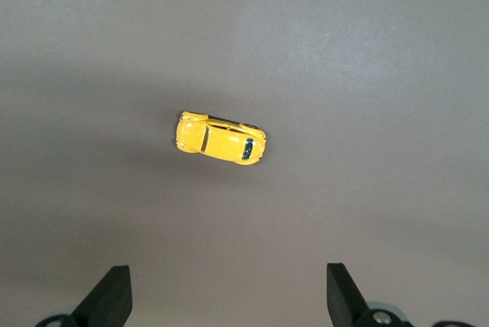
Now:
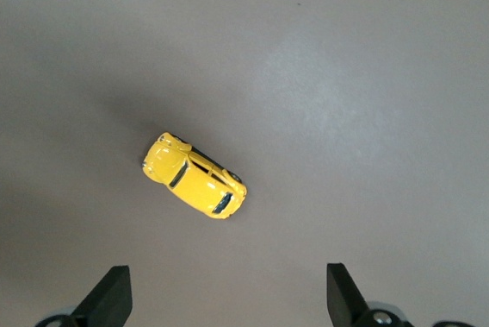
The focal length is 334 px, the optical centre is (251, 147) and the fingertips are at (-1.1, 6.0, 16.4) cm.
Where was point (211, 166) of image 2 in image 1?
[228, 124]
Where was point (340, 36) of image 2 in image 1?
out of view
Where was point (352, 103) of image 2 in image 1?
[324, 28]
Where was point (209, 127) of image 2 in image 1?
[215, 94]
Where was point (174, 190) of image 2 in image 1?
[205, 152]
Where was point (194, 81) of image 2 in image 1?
[189, 63]
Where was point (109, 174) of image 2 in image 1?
[154, 161]
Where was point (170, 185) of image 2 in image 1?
[202, 150]
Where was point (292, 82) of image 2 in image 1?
[266, 31]
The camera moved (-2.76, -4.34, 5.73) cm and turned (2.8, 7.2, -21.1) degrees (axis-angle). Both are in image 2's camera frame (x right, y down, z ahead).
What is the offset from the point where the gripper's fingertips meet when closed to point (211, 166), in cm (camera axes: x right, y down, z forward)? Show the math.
Match in image 1: (228, 124)
Lens distortion: small
With the camera's turn undone = (228, 124) rotated by (-2.8, -7.2, 21.1) degrees = (193, 125)
Shift in y = 125 - 166 = -41 px
Pixels from centre = 125 - 147 = -22 px
Depth = (focal length × move down - pixels from centre × move ahead) / shift = (334 × (-4.34) - (-22) × 5.73) / (-41) = (-1449.56 - (-126.06)) / (-41) = -1323.5 / (-41) = 32.3 cm
Right of the camera = (x - centre x) × depth / focal length = (211 - 251) × 32.3 / 334 = -3.9 cm
Down from the camera = (y - centre y) × depth / focal length = (166 - 147) × 32.3 / 334 = 1.8 cm
Offset = (right, down, depth) - fingertips = (-3.9, 1.8, 32.3) - (-1.1, 6.0, 16.4) = (-2.8, -4.2, 15.9) cm
Is that point where the fingertips would close? no
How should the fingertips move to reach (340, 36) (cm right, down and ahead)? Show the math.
Match in image 1: out of view, so can't triangulate
Depth by eye ≈ 32.3 cm
Right of the camera = (x - centre x) × depth / focal length = (340 - 251) × 32.3 / 334 = 8.6 cm
Down from the camera = (y - centre y) × depth / focal length = (36 - 147) × 32.3 / 334 = -10.7 cm
Offset = (right, down, depth) - fingertips = (8.6, -10.7, 32.3) - (-1.1, 6.0, 16.4) = (9.7, -16.7, 15.9) cm
Is that point where the fingertips would close? no
